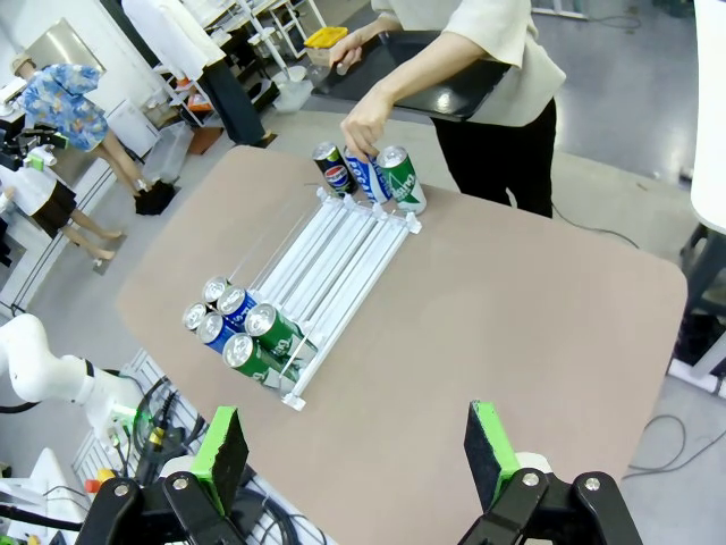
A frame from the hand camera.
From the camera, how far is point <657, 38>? 1.969 meters
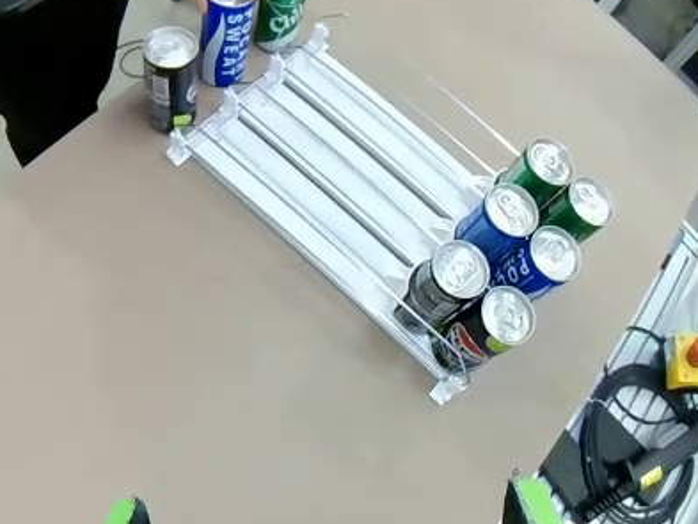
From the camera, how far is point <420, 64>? 0.785 meters
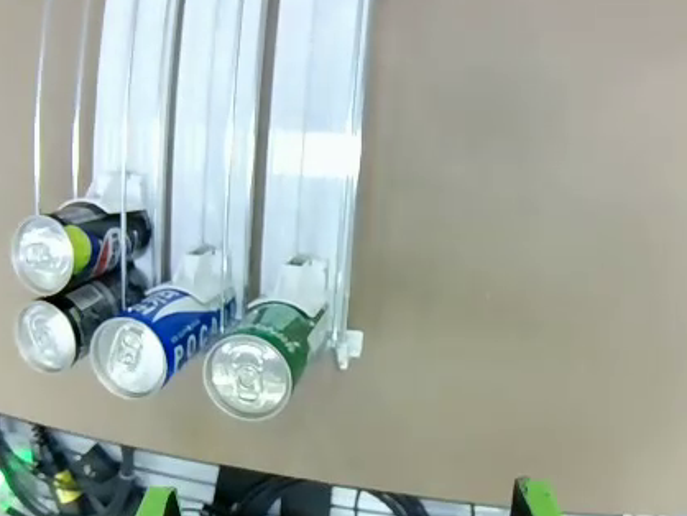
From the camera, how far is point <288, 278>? 0.418 meters
